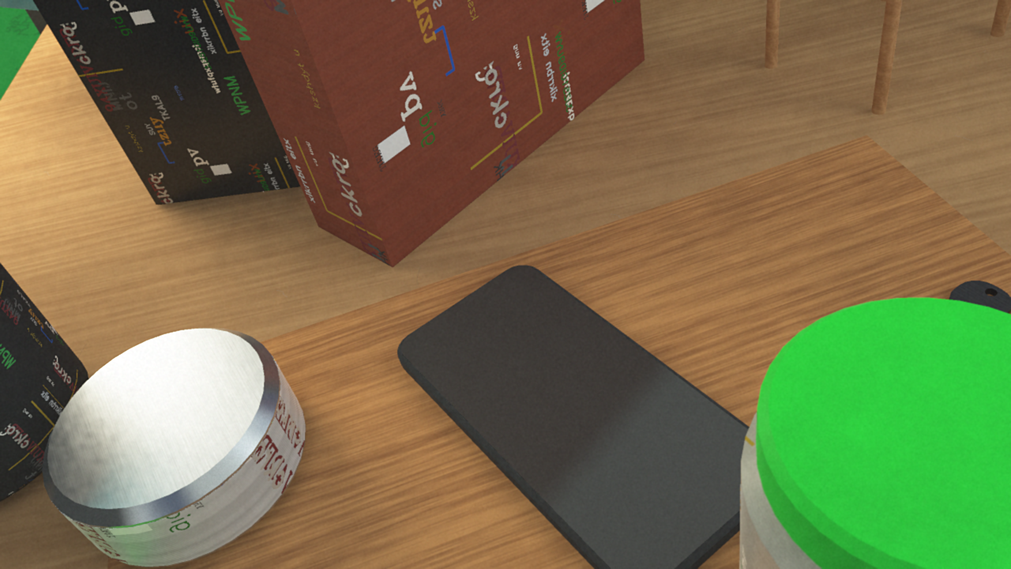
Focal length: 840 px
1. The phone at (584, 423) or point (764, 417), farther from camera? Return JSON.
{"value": "phone at (584, 423)"}
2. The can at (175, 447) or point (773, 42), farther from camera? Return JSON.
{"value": "point (773, 42)"}
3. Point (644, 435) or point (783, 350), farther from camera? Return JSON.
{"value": "point (644, 435)"}
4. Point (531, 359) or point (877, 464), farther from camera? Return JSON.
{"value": "point (531, 359)"}
